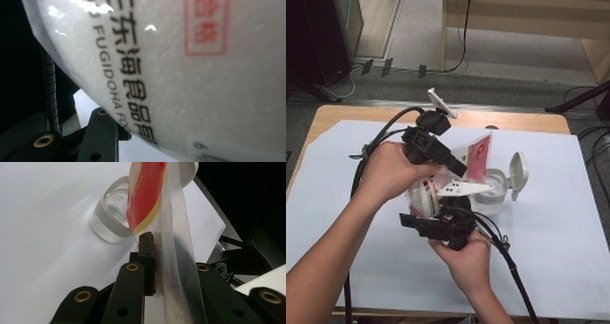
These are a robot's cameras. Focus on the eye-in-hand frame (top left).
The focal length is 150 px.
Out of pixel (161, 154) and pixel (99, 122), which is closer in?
Pixel (99, 122)
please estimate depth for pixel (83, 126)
About 31.8cm
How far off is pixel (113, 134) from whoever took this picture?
About 7.6cm
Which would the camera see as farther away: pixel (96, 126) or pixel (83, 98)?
Pixel (83, 98)
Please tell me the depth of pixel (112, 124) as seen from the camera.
About 8.3cm
